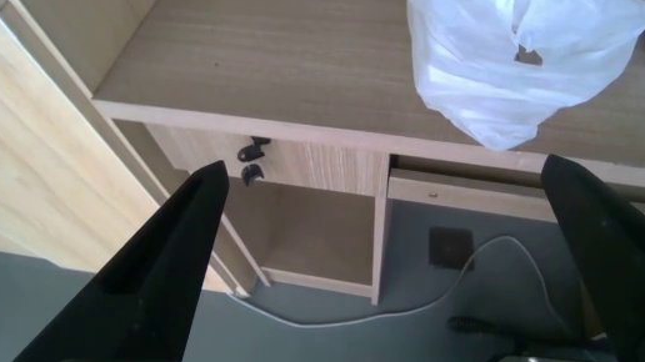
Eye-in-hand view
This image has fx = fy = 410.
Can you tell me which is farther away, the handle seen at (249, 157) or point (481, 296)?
point (481, 296)
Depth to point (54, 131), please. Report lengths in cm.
47.2 cm
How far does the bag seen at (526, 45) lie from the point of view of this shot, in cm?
26.0 cm
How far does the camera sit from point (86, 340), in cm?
7.3 cm
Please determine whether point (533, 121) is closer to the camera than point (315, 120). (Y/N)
Y
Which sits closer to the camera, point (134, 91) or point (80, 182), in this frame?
point (134, 91)
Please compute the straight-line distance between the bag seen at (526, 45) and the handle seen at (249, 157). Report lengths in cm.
28.7 cm
